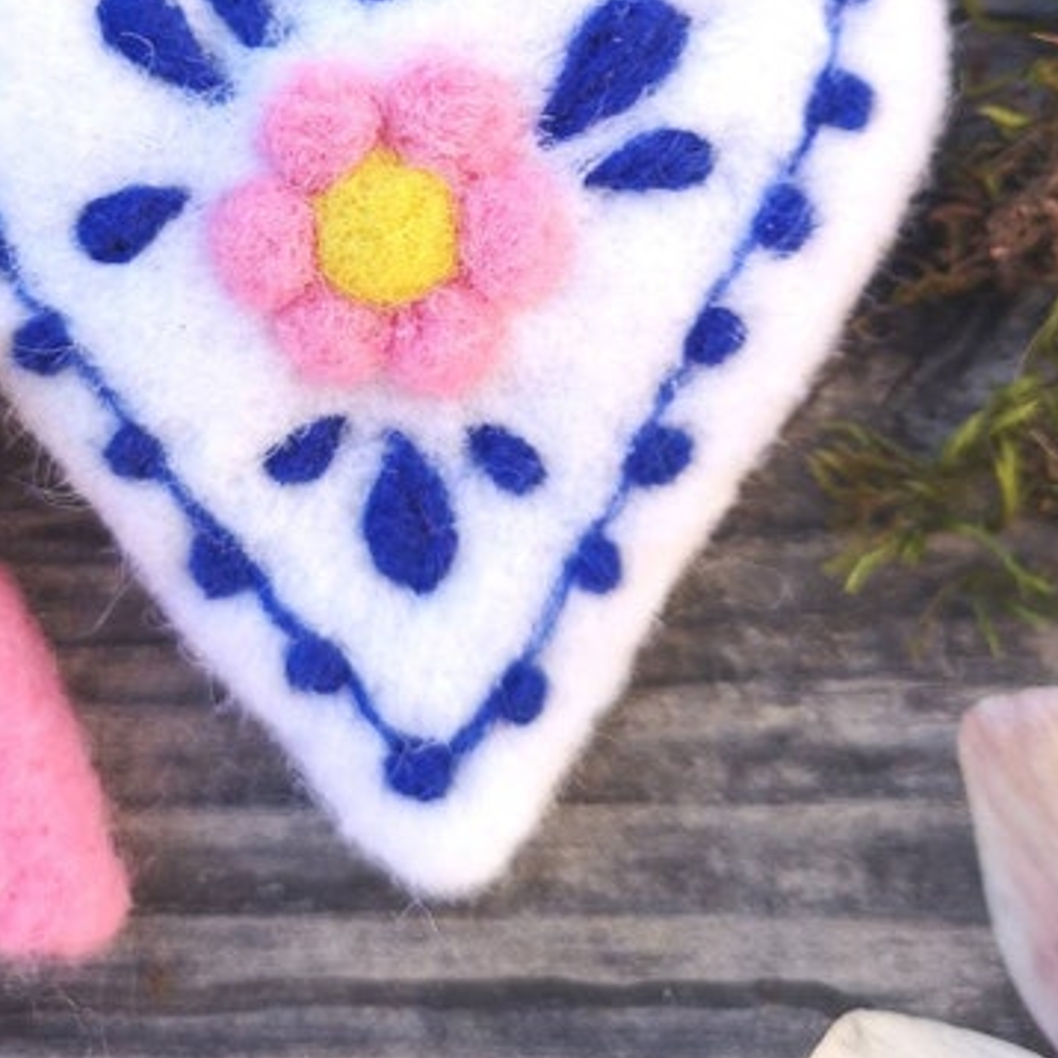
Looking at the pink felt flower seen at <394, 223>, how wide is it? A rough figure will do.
2 cm
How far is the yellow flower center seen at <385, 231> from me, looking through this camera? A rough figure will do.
21 cm
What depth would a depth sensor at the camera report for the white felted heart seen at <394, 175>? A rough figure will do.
21 cm
